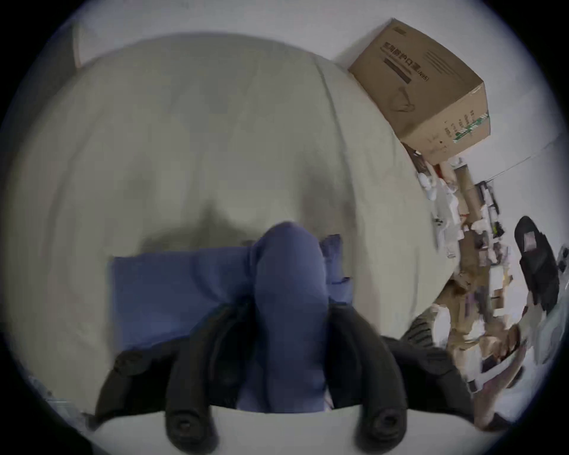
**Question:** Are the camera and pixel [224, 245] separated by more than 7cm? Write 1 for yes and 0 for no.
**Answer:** 1

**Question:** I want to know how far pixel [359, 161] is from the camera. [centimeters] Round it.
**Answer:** 31cm.

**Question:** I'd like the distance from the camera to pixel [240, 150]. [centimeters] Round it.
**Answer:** 21cm.

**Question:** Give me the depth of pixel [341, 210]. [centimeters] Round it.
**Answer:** 25cm.

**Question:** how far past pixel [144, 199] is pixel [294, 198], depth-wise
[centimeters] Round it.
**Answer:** 8cm.

